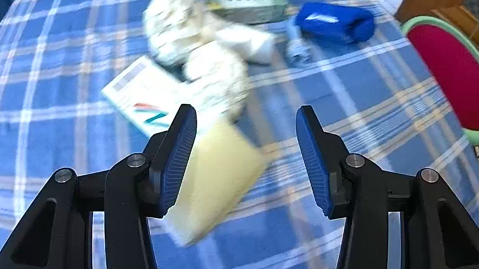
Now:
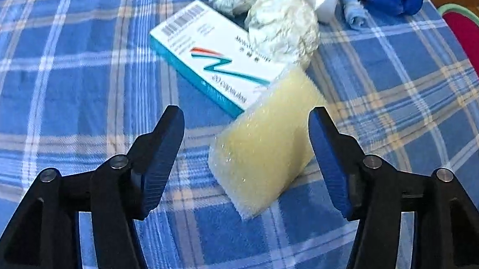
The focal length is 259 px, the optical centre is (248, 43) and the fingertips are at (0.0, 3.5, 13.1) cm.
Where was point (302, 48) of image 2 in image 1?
[230, 99]
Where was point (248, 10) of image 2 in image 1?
[186, 63]
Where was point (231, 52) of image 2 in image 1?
[167, 105]
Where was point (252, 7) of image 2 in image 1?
[187, 61]
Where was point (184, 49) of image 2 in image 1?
[129, 104]
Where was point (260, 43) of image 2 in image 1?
[192, 96]
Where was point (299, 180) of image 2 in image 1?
[231, 215]
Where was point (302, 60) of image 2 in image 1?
[230, 109]
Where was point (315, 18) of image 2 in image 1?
[243, 68]
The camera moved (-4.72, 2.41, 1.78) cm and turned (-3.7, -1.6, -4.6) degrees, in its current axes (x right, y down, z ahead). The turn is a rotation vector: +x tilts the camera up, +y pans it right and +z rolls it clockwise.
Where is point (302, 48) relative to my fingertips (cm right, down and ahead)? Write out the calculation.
In image 1: (230, 99)
Lens distortion: small
With the camera's turn undone = (230, 99) rotated by (3.7, 1.6, 4.6) degrees = (234, 80)
Disparity in x = 234 - 302 = -68 px
Pixels from centre = 234 - 248 = -14 px
Depth = (focal length * move right - pixels from centre * move ahead) / disparity = (259 * (-4.72) - (-14) * 1.78) / (-68) = (-1222.48 - (-24.92)) / (-68) = -1197.56 / (-68) = 17.6 cm
Right of the camera = (x - centre x) * depth / focal length = (302 - 248) * 17.6 / 259 = 3.7 cm
Down from the camera = (y - centre y) * depth / focal length = (48 - 43) * 17.6 / 259 = 0.3 cm
Offset = (right, down, depth) - fingertips = (3.7, 0.3, 17.6) - (0.0, 3.5, 13.1) = (3.7, -3.2, 4.5) cm
Between the fingers? no
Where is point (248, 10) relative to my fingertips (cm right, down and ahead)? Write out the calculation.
In image 1: (186, 63)
Lens distortion: small
With the camera's turn undone = (186, 63) rotated by (3.7, 1.6, 4.6) degrees = (193, 41)
Disparity in x = 193 - 248 = -55 px
Pixels from centre = 193 - 248 = -55 px
Depth = (focal length * move right - pixels from centre * move ahead) / disparity = (259 * (-4.72) - (-55) * 1.78) / (-55) = (-1222.48 - (-97.9)) / (-55) = -1124.58 / (-55) = 20.4 cm
Right of the camera = (x - centre x) * depth / focal length = (248 - 248) * 20.4 / 259 = 0.0 cm
Down from the camera = (y - centre y) * depth / focal length = (10 - 43) * 20.4 / 259 = -2.6 cm
Offset = (right, down, depth) - fingertips = (0.0, -2.6, 20.4) - (0.0, 3.5, 13.1) = (0.0, -6.1, 7.3) cm
Between the fingers? no
